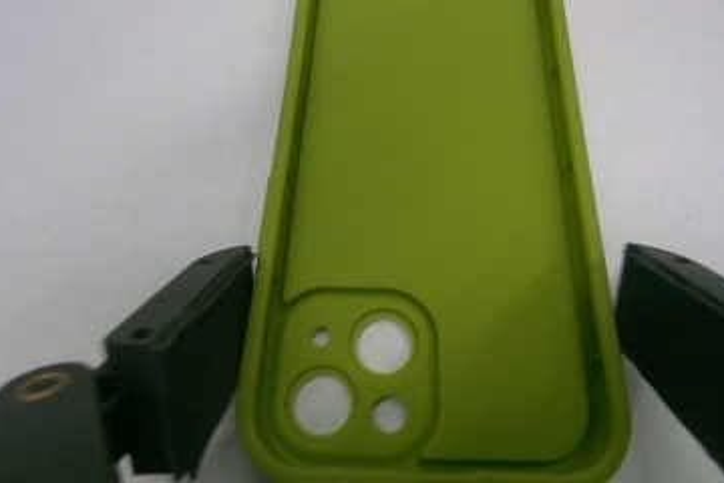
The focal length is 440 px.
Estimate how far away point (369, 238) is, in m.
0.10
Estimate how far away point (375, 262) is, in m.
0.10
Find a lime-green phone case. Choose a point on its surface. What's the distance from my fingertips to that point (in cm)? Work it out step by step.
Where the fingertips would meet: pixel (425, 270), depth: about 11.4 cm
Lime-green phone case: pixel (431, 228), depth: about 10.1 cm
Ahead = object depth - fingertip depth = 10.1 - 11.4 = -1.3 cm
Right of the fingertips: about 0.0 cm
Down from the fingertips: about -1.1 cm
Straight-line distance = sqrt(ahead^2 + right^2 + down^2) = sqrt((-1.3)^2 + 0.0^2 + (-1.1)^2) = 1.7 cm
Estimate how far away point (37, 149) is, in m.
0.12
